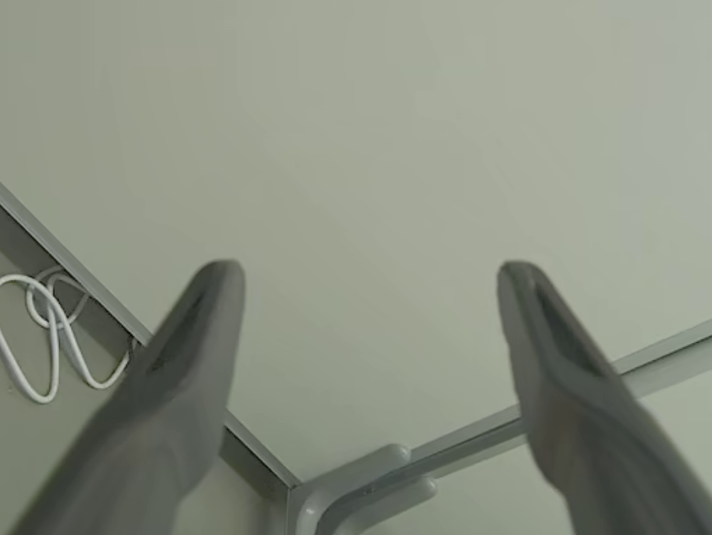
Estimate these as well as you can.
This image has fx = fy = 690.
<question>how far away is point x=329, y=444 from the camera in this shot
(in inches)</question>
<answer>roughly 37.4 in</answer>
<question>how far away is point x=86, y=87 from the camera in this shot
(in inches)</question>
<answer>roughly 26.8 in</answer>
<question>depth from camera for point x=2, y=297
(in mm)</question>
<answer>roughly 774 mm</answer>
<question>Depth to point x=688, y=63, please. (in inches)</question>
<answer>roughly 25.5 in</answer>
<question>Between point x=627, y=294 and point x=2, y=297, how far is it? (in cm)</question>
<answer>roughly 71.5 cm</answer>
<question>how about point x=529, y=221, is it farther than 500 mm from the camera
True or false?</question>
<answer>true</answer>
